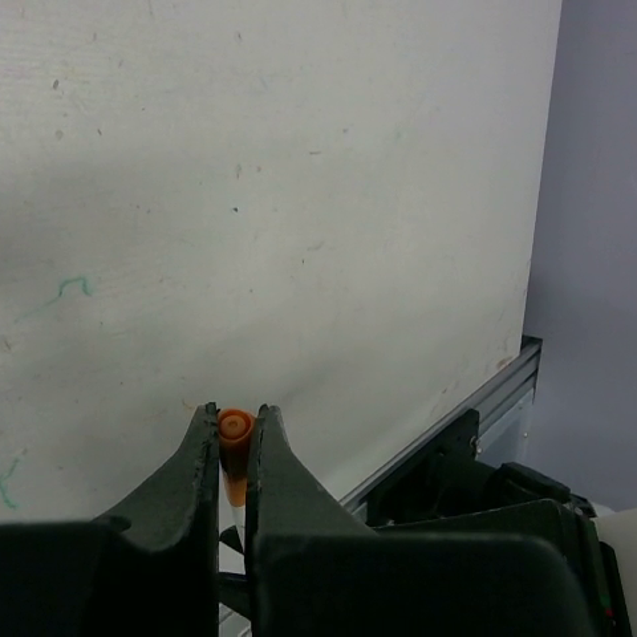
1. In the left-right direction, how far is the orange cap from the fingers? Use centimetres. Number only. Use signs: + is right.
-0.2
